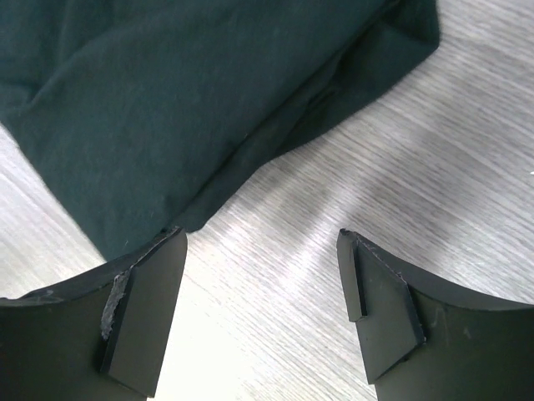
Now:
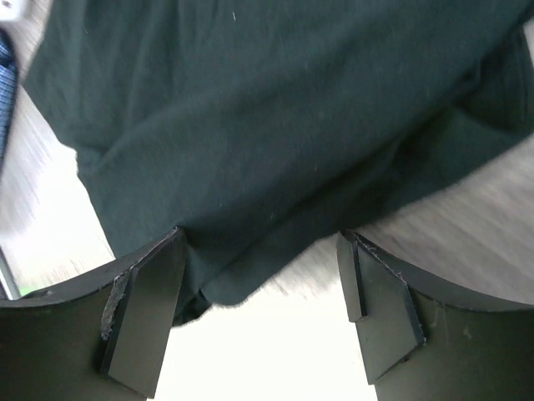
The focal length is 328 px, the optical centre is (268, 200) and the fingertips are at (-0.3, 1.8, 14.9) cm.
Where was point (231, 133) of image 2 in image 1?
[185, 55]
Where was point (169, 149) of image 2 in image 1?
[116, 78]
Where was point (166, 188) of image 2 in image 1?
[112, 121]
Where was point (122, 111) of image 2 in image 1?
[54, 38]
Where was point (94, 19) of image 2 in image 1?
out of view
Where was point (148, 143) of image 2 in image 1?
[92, 72]
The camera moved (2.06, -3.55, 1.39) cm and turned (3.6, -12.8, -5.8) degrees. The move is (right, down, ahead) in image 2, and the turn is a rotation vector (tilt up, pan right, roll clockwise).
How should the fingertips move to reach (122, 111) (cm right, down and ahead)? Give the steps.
Match in image 1: (54, 38)
Lens distortion: small
Corrected for the turn = (54, 38) rotated by (-3.6, 12.8, 5.8) degrees = (164, 63)
Parallax in y = 63 - 111 = -48 px
Pixels from centre = 63 - 200 = -137 px
Depth = (focal length * move down - pixels from centre * move ahead) / parallax = (328 * (-3.55) - (-137) * 1.39) / (-48) = (-1164.4 - (-190.43)) / (-48) = -973.97 / (-48) = 20.3 cm
Right of the camera = (x - centre x) * depth / focal length = (122 - 268) * 20.3 / 328 = -9.0 cm
Down from the camera = (y - centre y) * depth / focal length = (111 - 200) * 20.3 / 328 = -5.5 cm
Offset = (right, down, depth) - fingertips = (-9.0, -5.5, 20.3) - (-0.3, 1.8, 14.9) = (-8.7, -7.3, 5.4) cm
Would closing now pinch that exact spot? no
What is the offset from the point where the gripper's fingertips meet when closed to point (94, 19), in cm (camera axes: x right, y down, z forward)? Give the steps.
Match in image 1: out of view, so can't triangulate
Depth: about 19.7 cm
Right of the camera: about -10.6 cm
Down from the camera: about -11.0 cm
Offset = (right, down, depth) - fingertips = (-10.6, -11.0, 19.7) - (-0.3, 1.8, 14.9) = (-10.3, -12.8, 4.8) cm
Would closing now pinch that exact spot? no
